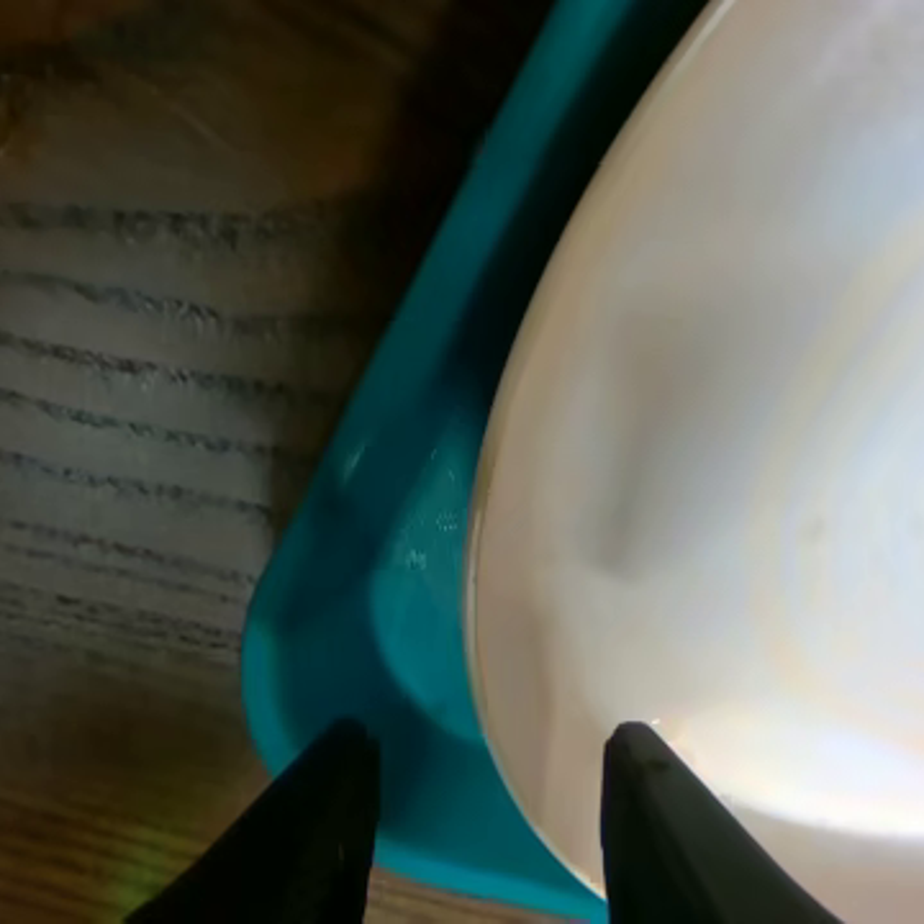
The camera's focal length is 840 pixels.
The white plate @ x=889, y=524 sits 99 millimeters from the camera.
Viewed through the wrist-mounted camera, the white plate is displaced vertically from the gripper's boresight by 22 millimeters up.
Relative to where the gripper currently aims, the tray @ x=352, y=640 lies 16 millimeters to the left and 9 millimeters up.
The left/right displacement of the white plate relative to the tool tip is 48 millimeters to the right.
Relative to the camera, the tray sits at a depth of 101 millimeters.
